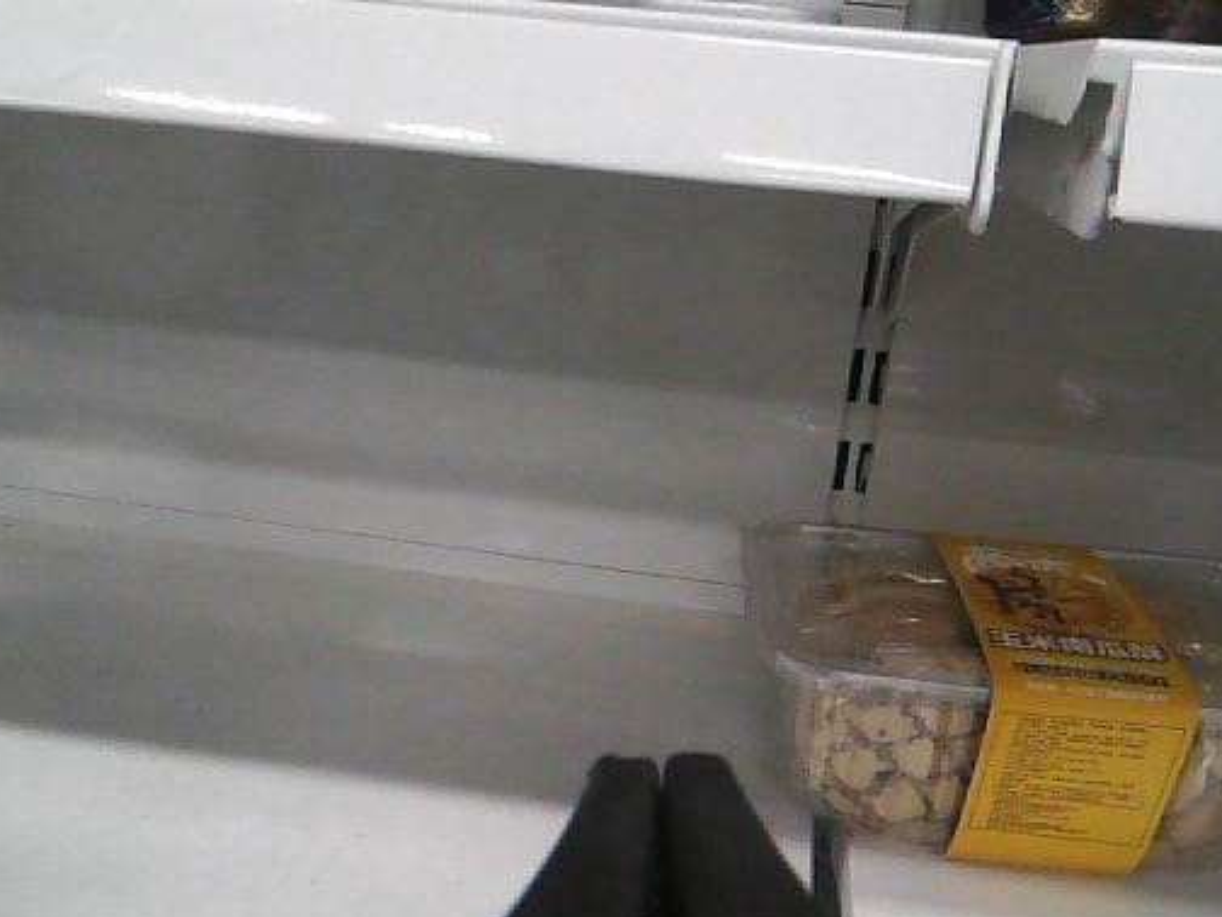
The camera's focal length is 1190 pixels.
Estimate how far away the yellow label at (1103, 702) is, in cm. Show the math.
Real size: about 7.2 cm
Endpoints: (989, 707), (1197, 699)
Size in the image = sqrt((1197 - 989)^2 + (707 - 699)^2) = 208 px
Distance from the camera = focal length * real size / size in the image = 1190 * 7.2 / 208 = 41.2 cm
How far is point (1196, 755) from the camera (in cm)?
43.2
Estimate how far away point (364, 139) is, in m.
0.249
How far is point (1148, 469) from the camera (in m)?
0.607
